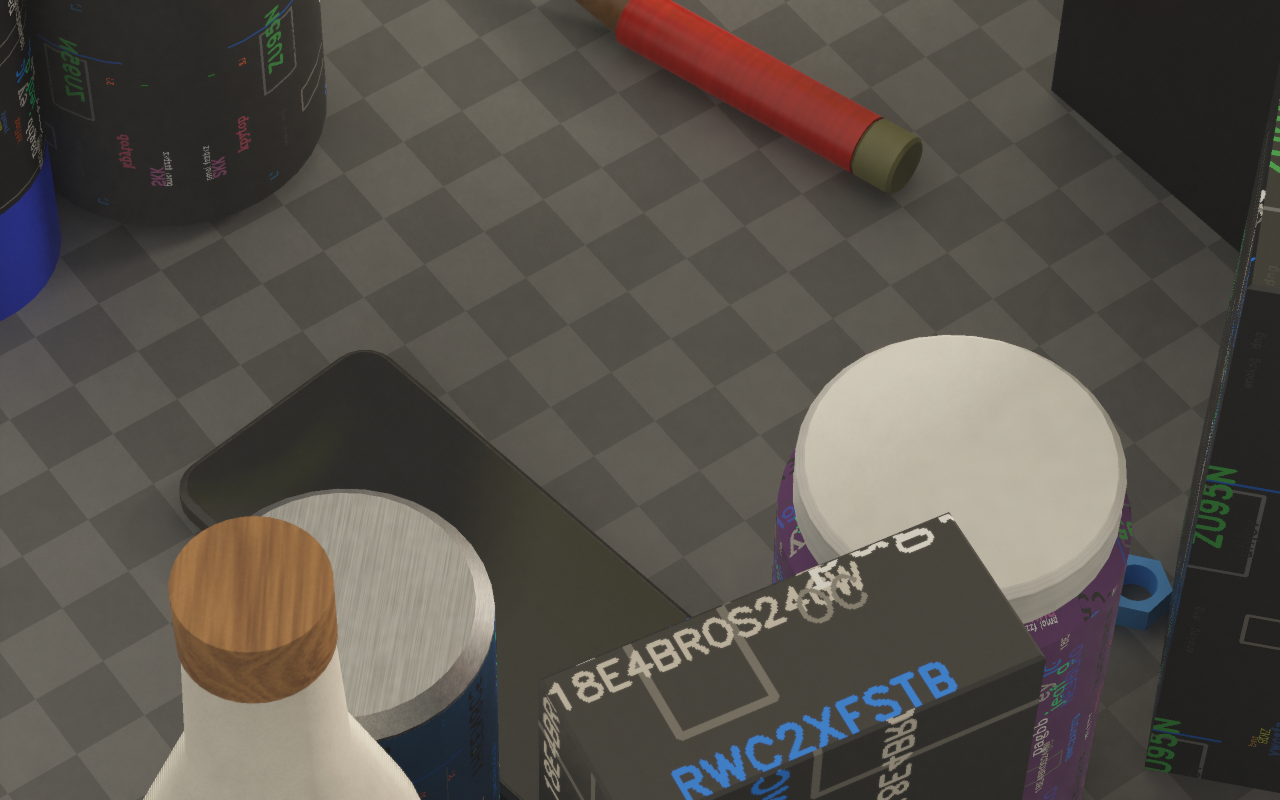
Question: Tell me how far into the scene point [559, 789] sits, measured from the camera.
Answer: About 811 mm

Question: I'd like the distance from the camera to the nut located at [1154, 584].
Answer: About 1021 mm

Question: Work out how far point [1210, 191] is from the camera's viewpoint.
Answer: About 1088 mm

